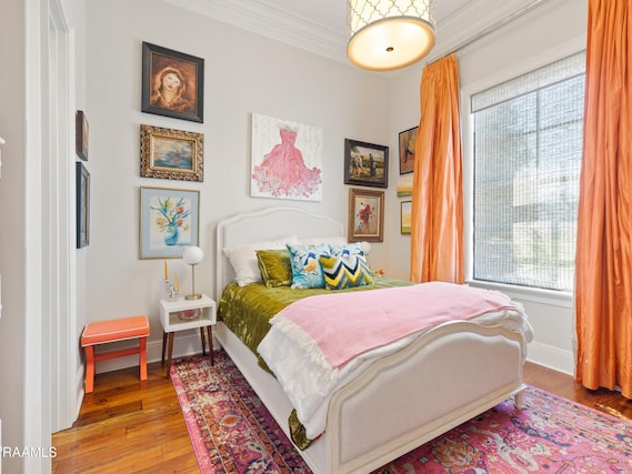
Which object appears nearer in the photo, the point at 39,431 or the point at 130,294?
the point at 39,431

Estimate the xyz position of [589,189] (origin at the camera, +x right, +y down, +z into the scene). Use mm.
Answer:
(1943, -340, 2118)

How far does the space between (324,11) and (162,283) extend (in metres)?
3.03

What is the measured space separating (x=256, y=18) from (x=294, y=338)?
3.07 metres

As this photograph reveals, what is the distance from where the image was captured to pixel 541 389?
212 cm

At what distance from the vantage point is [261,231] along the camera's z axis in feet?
9.61

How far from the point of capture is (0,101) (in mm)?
930

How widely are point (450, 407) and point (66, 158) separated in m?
2.43

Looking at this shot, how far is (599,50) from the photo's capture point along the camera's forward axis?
206 cm

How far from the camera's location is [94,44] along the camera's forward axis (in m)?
2.26

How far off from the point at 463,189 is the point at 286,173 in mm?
1857

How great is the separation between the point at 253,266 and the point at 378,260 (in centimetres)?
187

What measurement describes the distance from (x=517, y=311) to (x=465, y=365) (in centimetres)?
52

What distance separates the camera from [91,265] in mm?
2267

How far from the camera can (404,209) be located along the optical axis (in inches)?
144

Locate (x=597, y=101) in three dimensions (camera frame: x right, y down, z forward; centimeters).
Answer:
(197, -95, 208)

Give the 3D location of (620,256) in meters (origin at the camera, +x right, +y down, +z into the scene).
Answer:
(2.04, 0.13, 2.00)

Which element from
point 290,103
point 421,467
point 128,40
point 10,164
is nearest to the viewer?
point 10,164

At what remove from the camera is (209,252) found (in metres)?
2.74

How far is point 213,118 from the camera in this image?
2740 millimetres

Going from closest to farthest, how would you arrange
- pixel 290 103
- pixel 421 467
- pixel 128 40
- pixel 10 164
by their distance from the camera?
pixel 10 164, pixel 421 467, pixel 128 40, pixel 290 103

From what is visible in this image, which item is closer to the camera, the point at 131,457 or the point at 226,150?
the point at 131,457
